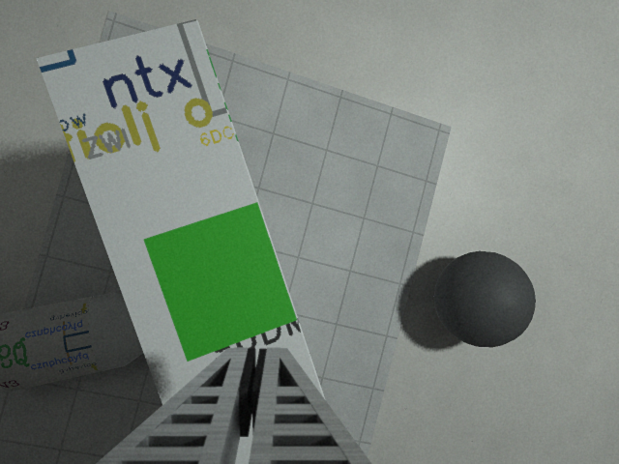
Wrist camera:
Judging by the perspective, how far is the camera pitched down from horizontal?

78°

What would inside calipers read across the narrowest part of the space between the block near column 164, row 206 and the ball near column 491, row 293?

11.0 cm

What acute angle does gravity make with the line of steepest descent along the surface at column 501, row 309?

78°

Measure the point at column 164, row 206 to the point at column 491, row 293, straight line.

22.8 cm

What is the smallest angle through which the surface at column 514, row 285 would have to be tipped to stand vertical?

66°

